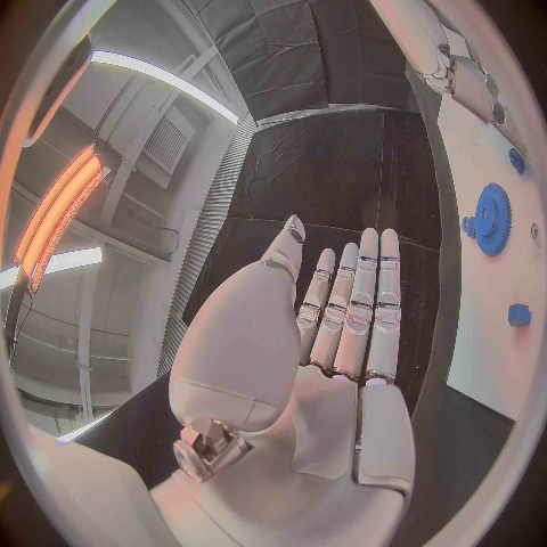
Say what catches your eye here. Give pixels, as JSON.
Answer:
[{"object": "gear", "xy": [492, 218]}]

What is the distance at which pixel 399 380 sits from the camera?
0.425 meters

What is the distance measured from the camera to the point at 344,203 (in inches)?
27.35

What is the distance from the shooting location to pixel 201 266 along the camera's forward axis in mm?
1257

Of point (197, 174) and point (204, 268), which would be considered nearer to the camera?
point (204, 268)

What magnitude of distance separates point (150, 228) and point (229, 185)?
117.7cm

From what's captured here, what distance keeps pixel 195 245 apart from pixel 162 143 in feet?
4.071

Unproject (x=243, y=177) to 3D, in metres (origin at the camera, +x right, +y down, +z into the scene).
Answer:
(-0.268, -0.660, 1.170)

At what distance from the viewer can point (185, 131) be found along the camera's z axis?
1505 mm

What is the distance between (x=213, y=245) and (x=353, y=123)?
1242 millimetres

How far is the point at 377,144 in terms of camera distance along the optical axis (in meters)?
0.631

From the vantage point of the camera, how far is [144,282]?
1.463 metres

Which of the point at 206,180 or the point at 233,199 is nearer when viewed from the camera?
the point at 233,199

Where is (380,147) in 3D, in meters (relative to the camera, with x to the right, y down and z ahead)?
(0.579, -0.569, 0.622)

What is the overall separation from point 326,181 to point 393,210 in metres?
0.377

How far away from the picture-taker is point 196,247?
1.380m

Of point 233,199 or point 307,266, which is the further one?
point 233,199

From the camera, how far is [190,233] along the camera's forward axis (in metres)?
1.512
